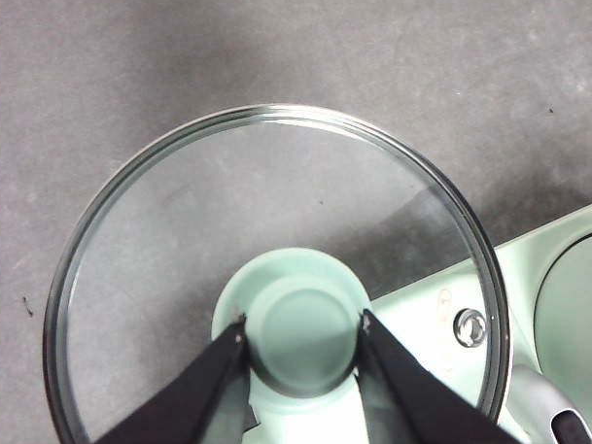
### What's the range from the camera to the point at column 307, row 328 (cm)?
Roughly 10.7 cm.

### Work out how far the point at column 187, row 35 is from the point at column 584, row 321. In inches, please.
I get 14.1 in.

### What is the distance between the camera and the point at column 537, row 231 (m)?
It's 0.312 m away.

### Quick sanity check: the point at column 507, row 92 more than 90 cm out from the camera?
No

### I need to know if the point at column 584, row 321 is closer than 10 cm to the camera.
No

